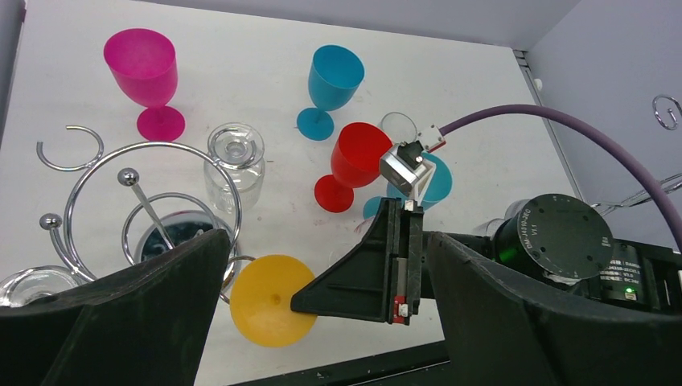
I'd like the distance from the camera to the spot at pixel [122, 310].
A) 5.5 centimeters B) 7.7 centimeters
B) 7.7 centimeters
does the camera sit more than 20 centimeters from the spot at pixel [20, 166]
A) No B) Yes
B) Yes
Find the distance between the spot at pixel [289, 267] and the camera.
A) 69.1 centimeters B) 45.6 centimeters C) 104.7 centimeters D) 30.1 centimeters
D) 30.1 centimeters
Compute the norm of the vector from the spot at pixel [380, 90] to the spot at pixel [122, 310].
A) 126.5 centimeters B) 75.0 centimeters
B) 75.0 centimeters
